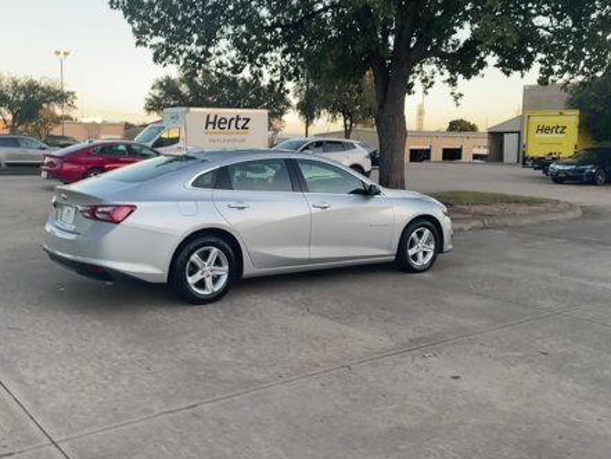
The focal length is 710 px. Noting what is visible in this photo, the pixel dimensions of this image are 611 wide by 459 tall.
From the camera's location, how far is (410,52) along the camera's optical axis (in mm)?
15738

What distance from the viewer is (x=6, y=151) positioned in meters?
27.7

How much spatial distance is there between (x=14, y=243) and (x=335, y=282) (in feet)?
17.4

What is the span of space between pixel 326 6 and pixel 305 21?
0.86 metres

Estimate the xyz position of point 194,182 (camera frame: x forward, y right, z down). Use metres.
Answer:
(7.03, -1.10, -0.47)

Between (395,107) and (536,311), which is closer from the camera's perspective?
(536,311)

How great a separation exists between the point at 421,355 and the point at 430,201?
12.1 feet

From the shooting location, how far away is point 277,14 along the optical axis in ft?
52.5

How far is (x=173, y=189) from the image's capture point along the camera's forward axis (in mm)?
6867

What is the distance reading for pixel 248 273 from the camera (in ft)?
23.8

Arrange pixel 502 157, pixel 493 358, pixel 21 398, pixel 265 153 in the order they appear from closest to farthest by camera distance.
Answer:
pixel 21 398 → pixel 493 358 → pixel 265 153 → pixel 502 157

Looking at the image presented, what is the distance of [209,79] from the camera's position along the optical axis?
55.2 metres

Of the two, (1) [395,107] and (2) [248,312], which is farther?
(1) [395,107]

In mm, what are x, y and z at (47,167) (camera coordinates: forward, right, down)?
(19801, -7250, -1754)

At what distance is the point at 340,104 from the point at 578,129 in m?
22.8

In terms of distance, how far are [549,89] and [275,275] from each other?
45.8m

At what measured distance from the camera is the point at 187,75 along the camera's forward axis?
17.2m

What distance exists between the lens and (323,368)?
5191 mm

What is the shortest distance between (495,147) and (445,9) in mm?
44849

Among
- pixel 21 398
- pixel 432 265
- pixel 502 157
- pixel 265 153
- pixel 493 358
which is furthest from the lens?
pixel 502 157

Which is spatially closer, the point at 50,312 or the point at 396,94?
the point at 50,312

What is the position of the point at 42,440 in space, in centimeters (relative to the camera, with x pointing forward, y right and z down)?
(390, -146, 116)

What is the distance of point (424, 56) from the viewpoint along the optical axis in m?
16.2
